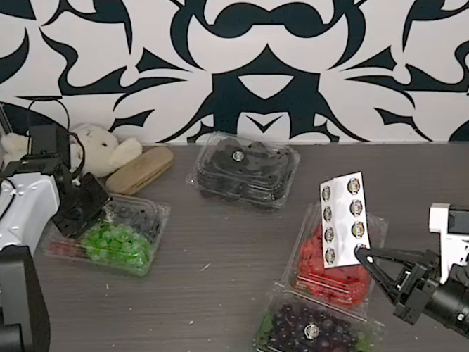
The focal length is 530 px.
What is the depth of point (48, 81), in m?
1.14
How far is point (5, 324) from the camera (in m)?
0.53
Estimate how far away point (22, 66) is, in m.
1.11
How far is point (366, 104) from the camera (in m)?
1.19
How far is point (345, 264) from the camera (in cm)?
69.9
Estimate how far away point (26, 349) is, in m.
0.53
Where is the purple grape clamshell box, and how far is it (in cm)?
(327, 351), 84.2 cm
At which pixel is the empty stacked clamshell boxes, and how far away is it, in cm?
(231, 163), 109.0 cm
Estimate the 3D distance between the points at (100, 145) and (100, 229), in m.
0.22
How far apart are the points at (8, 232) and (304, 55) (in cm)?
73.0
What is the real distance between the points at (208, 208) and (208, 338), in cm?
29.3
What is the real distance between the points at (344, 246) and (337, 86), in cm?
55.3
